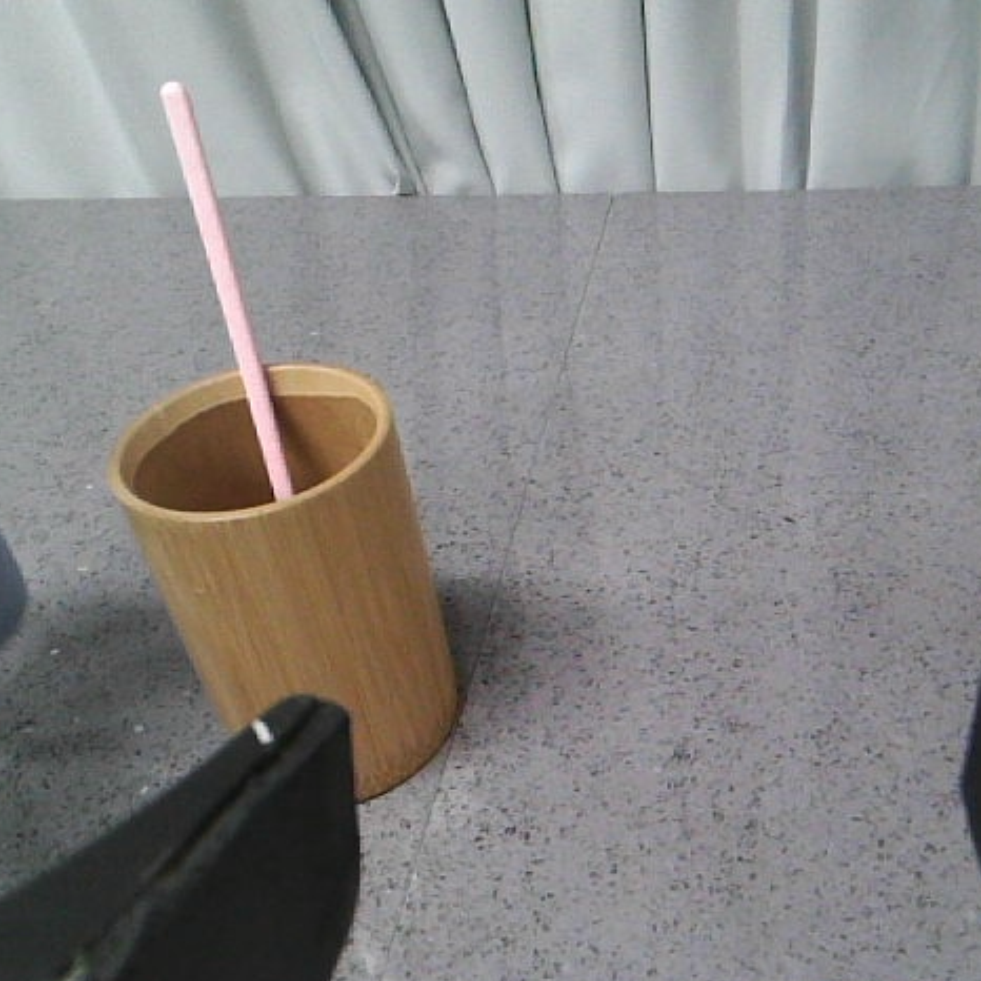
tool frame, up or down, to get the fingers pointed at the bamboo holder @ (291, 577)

Down

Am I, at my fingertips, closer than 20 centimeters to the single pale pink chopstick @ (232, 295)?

No

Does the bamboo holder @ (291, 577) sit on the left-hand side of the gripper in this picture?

Yes

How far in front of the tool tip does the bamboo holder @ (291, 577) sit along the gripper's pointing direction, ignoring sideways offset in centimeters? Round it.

Approx. 17 centimeters

